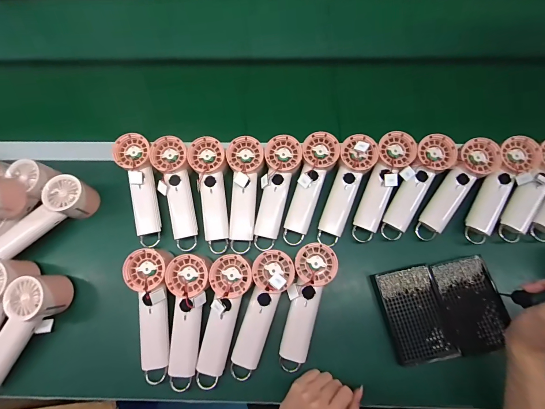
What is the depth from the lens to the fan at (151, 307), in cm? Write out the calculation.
Opposite edges: (152, 248), (148, 384)
Actual span across the view ≈ 21.0 cm
Apparent span = √((152 − 148)² + (384 − 248)²) = 136 px
Focal length ≈ 290 px
Depth = focal length × actual span ÷ apparent span = 290 × 21.0 ÷ 136 = 44.8 cm
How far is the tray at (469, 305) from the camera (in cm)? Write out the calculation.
Opposite edges: (455, 259), (492, 351)
Actual span across the view ≈ 15.3 cm
Apparent span = √((492 − 455)² + (351 − 259)²) = 99 px
Depth = focal length × actual span ÷ apparent span = 290 × 15.3 ÷ 99 = 44.8 cm
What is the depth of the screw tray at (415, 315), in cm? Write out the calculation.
Opposite edges: (399, 269), (431, 362)
Actual span across the view ≈ 14.9 cm
Apparent span = √((431 − 399)² + (362 − 269)²) = 98 px
Depth = focal length × actual span ÷ apparent span = 290 × 14.9 ÷ 98 = 44.1 cm
